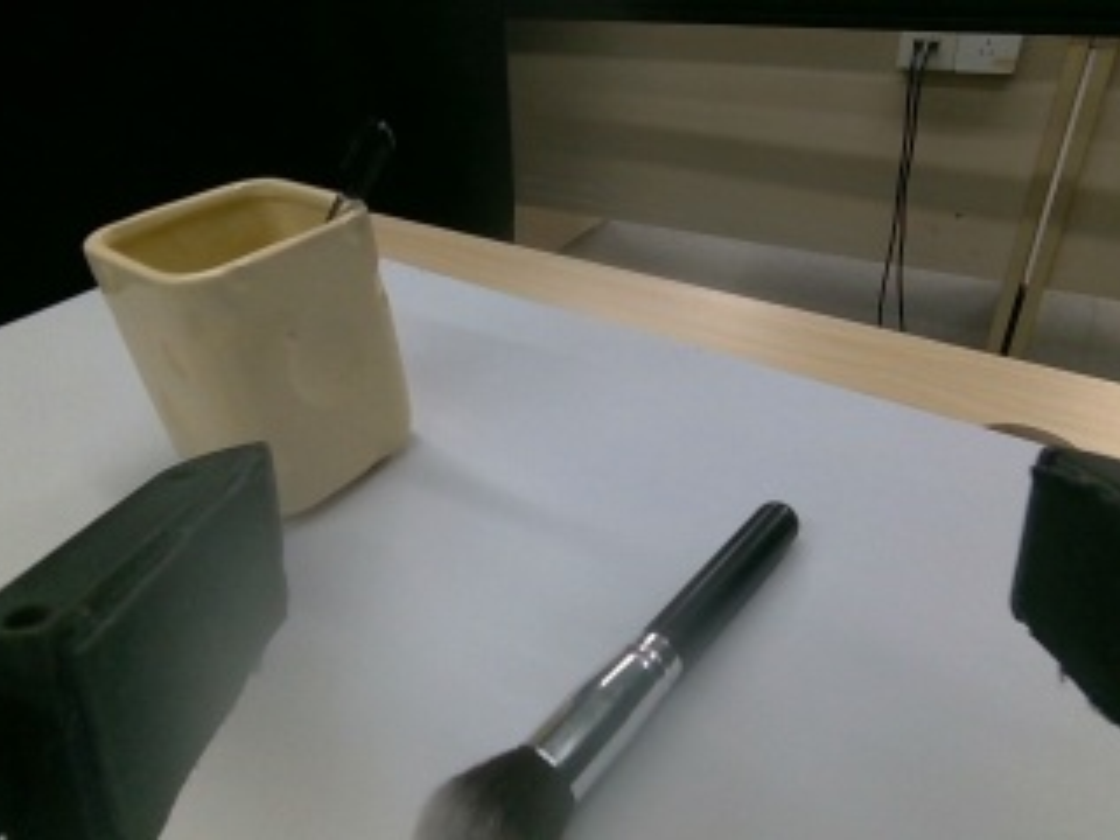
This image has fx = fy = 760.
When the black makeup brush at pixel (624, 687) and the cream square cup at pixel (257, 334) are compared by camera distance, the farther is the cream square cup.
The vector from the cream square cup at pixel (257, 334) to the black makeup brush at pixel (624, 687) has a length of 16.4 cm.
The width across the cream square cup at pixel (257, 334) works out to 9.5 cm.
